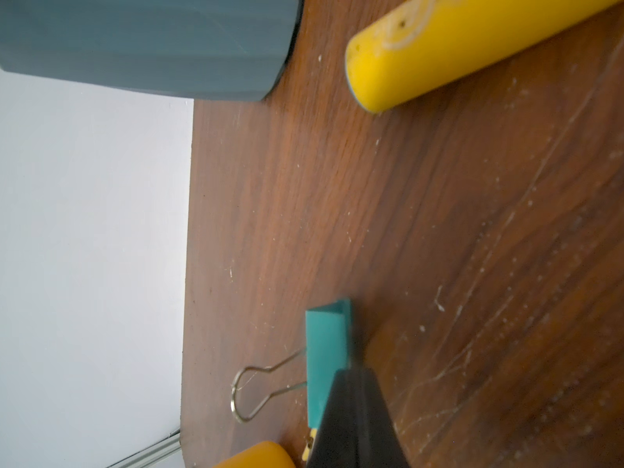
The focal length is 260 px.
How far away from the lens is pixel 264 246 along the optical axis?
21.3 centimetres

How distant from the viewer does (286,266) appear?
0.615ft

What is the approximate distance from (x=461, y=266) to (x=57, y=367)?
662 mm

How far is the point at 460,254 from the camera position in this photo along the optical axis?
86 mm

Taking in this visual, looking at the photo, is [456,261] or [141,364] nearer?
[456,261]

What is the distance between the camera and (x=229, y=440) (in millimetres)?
324

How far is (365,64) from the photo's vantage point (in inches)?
3.28

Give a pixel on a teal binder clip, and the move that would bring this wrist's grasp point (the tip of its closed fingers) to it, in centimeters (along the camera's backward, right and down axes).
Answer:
(327, 344), offset (-2.1, -0.4, -0.6)

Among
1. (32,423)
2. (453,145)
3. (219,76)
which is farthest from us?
(32,423)

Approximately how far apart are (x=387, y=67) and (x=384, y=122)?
0.032 meters

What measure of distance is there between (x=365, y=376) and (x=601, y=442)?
0.062 meters

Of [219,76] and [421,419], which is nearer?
[421,419]

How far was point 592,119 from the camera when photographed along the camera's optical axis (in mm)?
57

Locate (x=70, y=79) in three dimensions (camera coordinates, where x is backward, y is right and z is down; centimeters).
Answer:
(-13.0, -10.6, -6.4)

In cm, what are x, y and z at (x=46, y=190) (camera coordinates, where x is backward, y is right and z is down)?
(-36.3, -32.3, -5.0)

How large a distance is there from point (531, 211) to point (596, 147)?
1.9cm

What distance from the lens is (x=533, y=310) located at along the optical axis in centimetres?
6.9

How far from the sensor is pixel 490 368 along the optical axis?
80 mm
